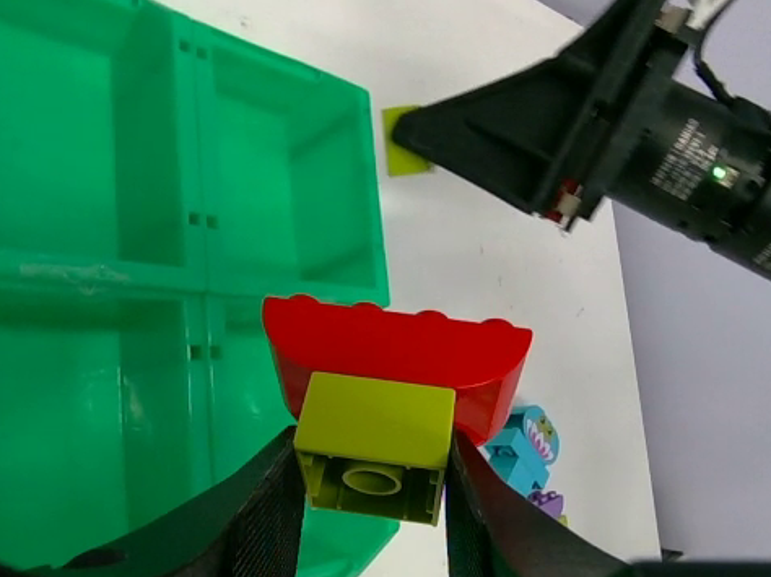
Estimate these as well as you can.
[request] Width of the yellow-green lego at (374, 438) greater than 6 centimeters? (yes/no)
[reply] no
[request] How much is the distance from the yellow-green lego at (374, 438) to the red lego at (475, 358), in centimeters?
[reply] 3.0 centimeters
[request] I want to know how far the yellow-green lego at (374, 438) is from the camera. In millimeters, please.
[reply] 129 millimeters
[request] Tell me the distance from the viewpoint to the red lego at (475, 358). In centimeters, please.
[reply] 14.2 centimeters
